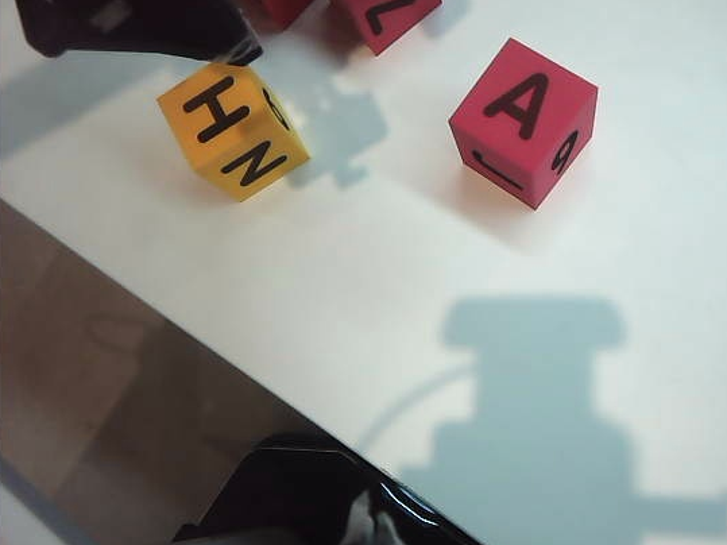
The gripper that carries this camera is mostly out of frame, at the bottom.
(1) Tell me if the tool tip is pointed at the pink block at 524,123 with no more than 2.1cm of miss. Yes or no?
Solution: No
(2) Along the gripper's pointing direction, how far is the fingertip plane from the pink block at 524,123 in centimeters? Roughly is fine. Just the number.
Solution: 22
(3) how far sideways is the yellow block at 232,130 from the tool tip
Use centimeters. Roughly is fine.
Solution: left: 10
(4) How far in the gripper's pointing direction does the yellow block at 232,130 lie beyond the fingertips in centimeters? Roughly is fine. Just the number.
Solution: 25
